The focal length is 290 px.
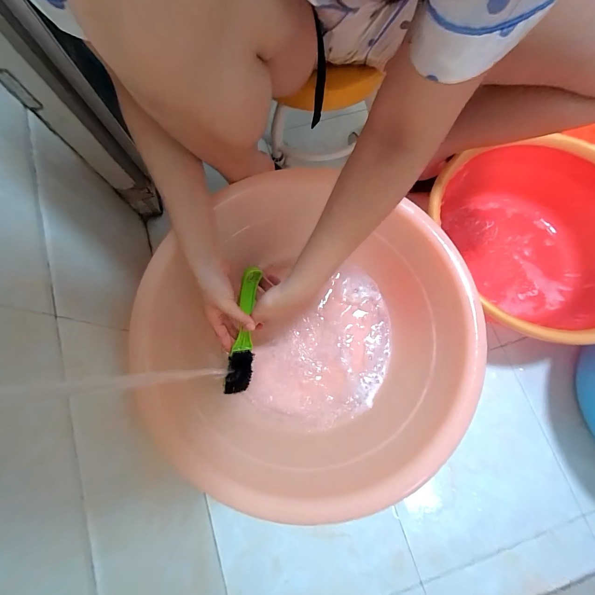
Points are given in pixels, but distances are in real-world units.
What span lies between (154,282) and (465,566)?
655mm

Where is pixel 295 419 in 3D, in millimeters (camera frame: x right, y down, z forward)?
(-4, 215, 519)

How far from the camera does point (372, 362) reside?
549 mm

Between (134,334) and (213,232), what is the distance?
169 millimetres

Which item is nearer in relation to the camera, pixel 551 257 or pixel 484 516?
pixel 484 516

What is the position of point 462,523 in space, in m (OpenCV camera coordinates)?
(0.279, 0.381, 0.497)

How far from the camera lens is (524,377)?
56.0 centimetres

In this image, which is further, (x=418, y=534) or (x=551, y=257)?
(x=551, y=257)

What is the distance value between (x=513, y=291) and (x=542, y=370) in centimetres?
15.6

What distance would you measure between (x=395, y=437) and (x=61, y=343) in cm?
42.1

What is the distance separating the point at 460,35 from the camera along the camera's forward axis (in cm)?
18.3

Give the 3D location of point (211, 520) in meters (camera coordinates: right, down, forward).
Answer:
(-0.141, 0.366, 0.484)

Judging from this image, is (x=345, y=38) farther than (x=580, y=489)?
No

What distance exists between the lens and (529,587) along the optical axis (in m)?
0.469

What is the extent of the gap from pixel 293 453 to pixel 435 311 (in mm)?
309

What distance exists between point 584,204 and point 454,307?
0.412 metres

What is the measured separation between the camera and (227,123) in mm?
257

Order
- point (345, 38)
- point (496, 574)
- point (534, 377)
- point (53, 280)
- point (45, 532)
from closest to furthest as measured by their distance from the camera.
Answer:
point (45, 532)
point (53, 280)
point (345, 38)
point (496, 574)
point (534, 377)

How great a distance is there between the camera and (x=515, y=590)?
1.537 ft

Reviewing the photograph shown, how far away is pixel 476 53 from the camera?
190 mm

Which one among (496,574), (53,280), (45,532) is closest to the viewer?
(45,532)

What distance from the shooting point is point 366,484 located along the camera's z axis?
37.4 cm

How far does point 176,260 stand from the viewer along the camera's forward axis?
1.417 feet
